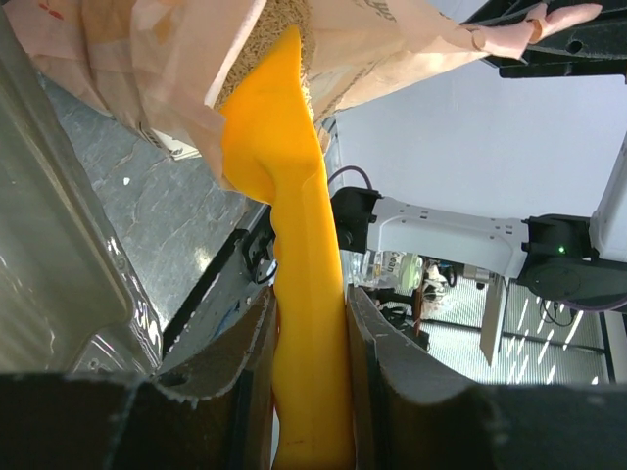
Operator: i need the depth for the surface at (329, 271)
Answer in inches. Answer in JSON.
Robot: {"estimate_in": 4.9}
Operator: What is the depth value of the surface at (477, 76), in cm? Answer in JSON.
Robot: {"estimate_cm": 70.7}
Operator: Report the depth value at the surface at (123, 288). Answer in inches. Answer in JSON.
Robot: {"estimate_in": 10.0}
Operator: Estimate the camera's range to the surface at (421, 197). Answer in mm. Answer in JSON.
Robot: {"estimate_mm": 907}
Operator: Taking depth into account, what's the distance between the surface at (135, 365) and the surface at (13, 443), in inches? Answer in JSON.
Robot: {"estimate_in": 10.5}
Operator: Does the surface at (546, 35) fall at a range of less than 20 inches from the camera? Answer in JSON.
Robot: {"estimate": true}
